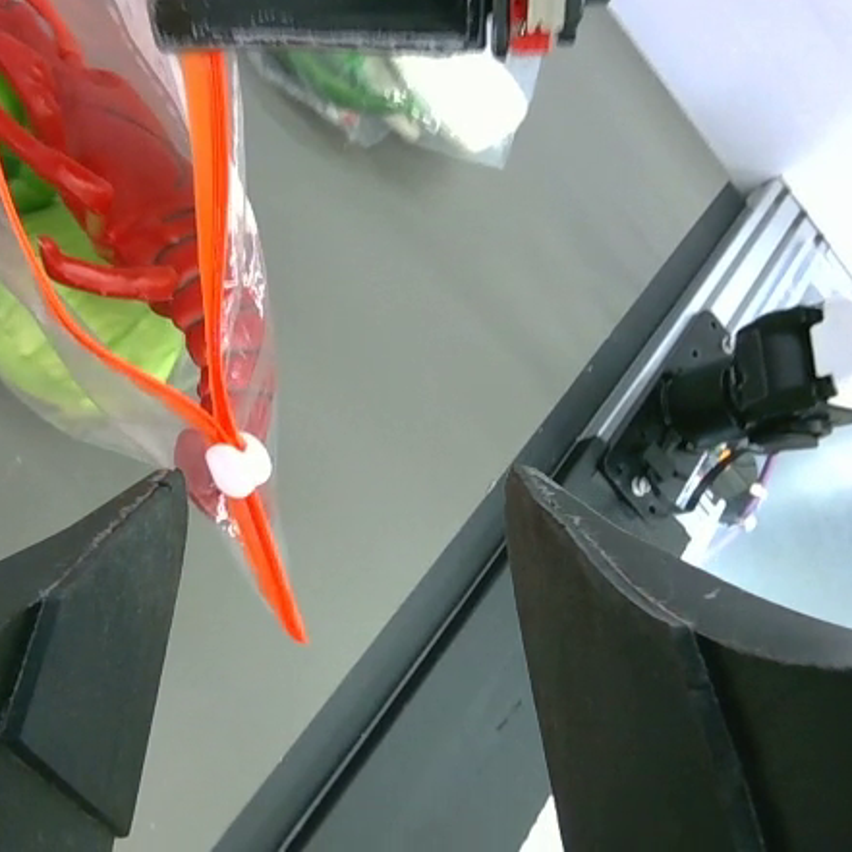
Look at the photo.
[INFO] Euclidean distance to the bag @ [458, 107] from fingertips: 15.2 in
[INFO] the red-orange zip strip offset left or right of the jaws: Left by 1.4 in
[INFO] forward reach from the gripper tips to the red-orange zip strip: 3.6 in
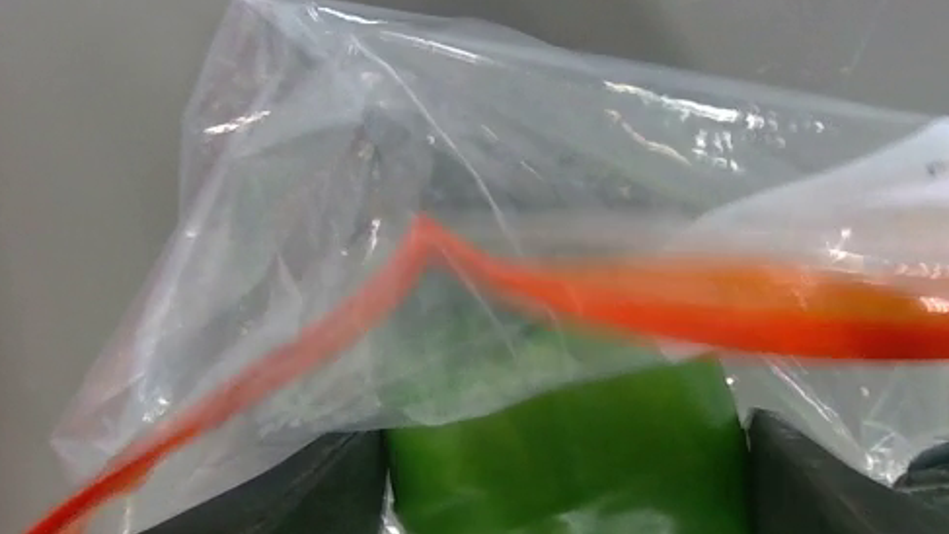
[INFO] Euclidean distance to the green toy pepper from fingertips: 1.0 in
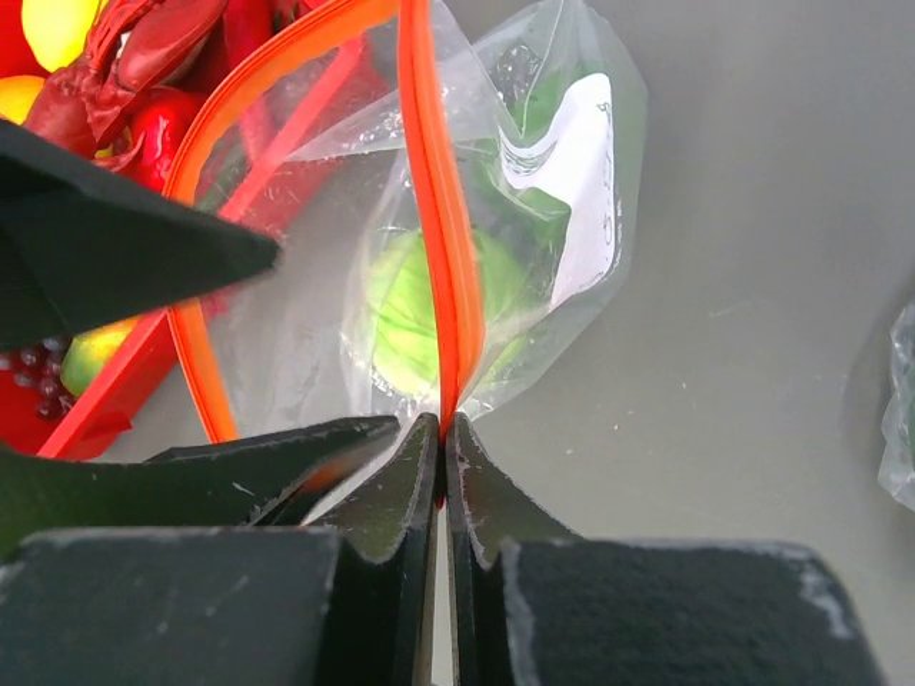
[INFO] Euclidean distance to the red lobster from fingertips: 14.1 in
